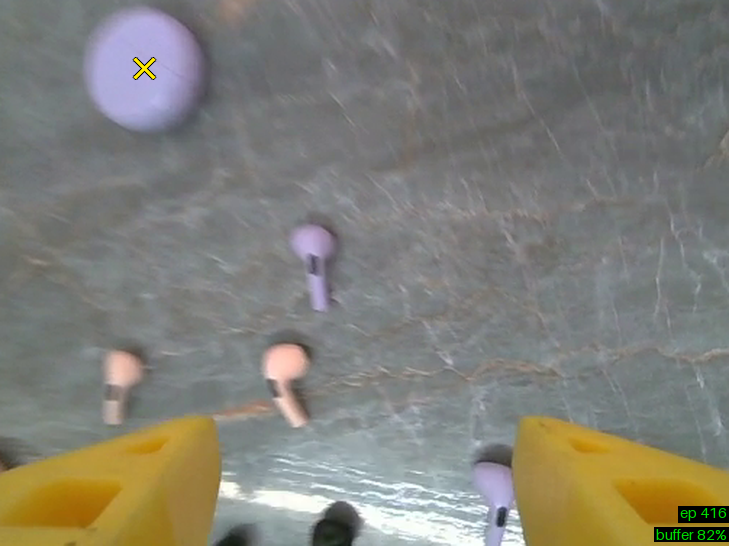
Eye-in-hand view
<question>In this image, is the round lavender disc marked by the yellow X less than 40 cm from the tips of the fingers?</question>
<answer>yes</answer>
